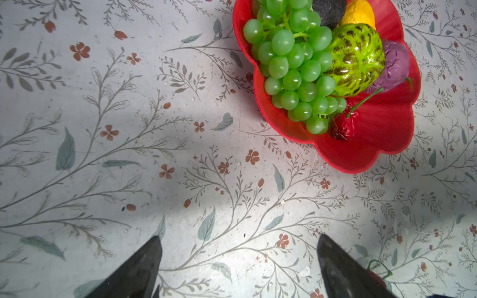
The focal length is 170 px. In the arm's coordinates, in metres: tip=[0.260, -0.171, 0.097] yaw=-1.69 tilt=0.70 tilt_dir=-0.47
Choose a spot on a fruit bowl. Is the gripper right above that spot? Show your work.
Fruit bowl: at (374, 134)
Spot straight below the gripper: (214, 217)
Offset right in the picture ≈ 0.201 m
Offset up in the picture ≈ 0.089 m
Picture right, in the arm's axes = (cos(yaw), sin(yaw)) = (cos(-1.69), sin(-1.69)) = (-0.119, -0.993)
Picture up, in the arm's axes = (-sin(yaw), cos(yaw)) = (0.993, -0.119)
Move = offset right · picture right + offset up · picture up = 0.201 · (-0.119, -0.993) + 0.089 · (0.993, -0.119) = (0.064, -0.210) m
Target = tip + move = (0.260, -0.171) + (0.064, -0.210) = (0.324, -0.381) m
Length of the move = √(0.064² + (-0.210)²) = 0.220 m
Lined up (within 0.02 m)? 0.220 ≥ 0.02, so no
